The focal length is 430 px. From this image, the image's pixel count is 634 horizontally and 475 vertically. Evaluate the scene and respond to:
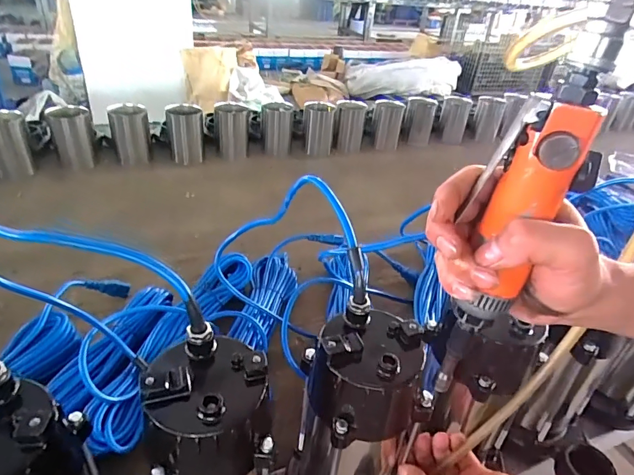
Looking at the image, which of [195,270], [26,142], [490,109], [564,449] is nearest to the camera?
[564,449]

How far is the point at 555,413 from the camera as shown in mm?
488

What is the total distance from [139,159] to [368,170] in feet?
2.144

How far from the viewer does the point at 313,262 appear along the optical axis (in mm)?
945

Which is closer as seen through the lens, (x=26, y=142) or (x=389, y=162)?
(x=26, y=142)

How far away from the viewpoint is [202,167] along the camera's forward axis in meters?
1.166

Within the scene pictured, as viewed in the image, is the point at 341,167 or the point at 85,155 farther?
the point at 341,167

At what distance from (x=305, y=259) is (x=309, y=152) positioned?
1.538 feet

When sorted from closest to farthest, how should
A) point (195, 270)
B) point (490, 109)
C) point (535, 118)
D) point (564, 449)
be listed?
point (535, 118), point (564, 449), point (195, 270), point (490, 109)

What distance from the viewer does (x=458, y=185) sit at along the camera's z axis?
256mm

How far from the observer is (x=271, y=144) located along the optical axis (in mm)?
1231

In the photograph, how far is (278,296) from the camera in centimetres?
68.7

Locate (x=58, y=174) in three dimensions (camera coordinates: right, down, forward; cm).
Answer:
(-62.8, -15.2, 104.1)

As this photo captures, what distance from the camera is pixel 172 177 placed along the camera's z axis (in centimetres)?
108.7

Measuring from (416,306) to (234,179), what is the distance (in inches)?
24.50

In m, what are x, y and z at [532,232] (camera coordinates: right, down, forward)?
(0.117, -0.003, 0.232)

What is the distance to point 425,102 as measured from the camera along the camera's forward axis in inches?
56.97

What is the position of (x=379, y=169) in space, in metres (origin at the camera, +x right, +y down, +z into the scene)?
(0.193, -0.211, 1.325)

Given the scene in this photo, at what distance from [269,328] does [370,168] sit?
2.644 feet

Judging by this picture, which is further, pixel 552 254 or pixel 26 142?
pixel 26 142

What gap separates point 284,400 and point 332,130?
88.1 cm

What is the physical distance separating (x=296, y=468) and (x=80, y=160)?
3.093 feet

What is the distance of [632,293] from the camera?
0.867 feet
